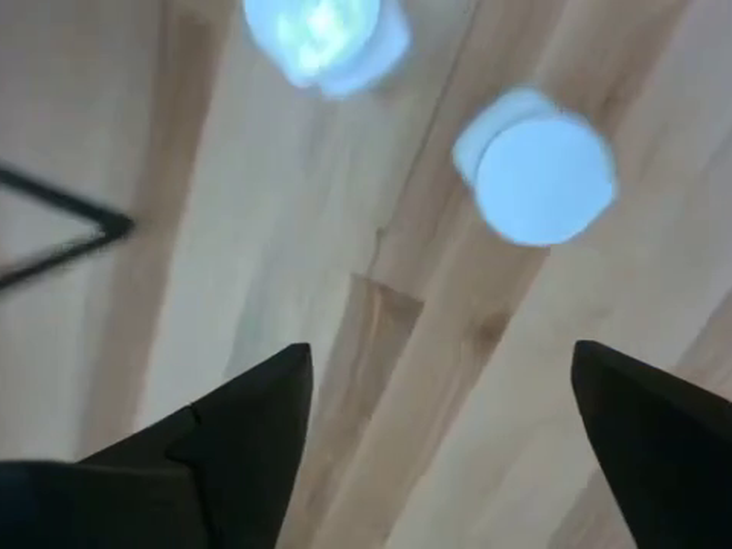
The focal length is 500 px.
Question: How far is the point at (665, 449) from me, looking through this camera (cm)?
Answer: 7.2 cm.

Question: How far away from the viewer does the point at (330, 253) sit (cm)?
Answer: 25.4 cm.

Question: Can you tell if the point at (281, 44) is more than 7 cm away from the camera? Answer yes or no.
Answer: Yes.

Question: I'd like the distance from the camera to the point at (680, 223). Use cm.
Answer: 21.9 cm.

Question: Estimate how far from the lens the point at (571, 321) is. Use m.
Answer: 0.246 m.

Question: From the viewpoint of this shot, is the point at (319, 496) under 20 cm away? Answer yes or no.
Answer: No.

